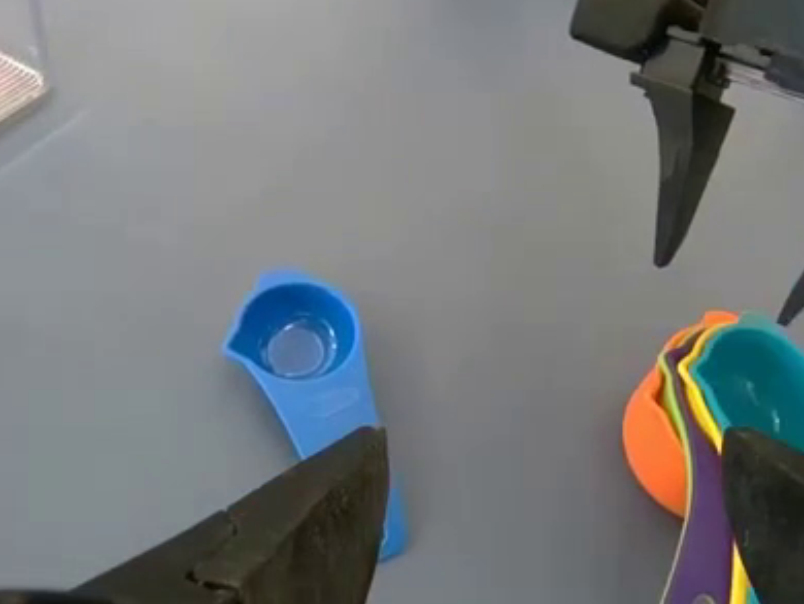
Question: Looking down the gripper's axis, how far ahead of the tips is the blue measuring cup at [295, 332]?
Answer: 19.5 centimetres

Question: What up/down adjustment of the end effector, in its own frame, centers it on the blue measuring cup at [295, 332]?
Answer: 4.8 centimetres down

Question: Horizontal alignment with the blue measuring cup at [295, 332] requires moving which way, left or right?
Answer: left

